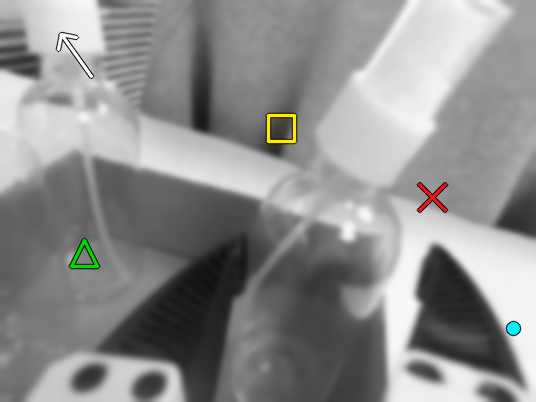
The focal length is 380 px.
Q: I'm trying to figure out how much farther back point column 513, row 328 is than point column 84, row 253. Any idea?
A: 37 mm
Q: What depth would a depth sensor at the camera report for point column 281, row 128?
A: 353 mm
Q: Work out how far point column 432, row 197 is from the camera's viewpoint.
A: 291 mm
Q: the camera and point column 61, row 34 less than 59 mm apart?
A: No
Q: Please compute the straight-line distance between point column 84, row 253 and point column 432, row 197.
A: 240 mm
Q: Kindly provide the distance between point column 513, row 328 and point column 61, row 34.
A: 251 mm
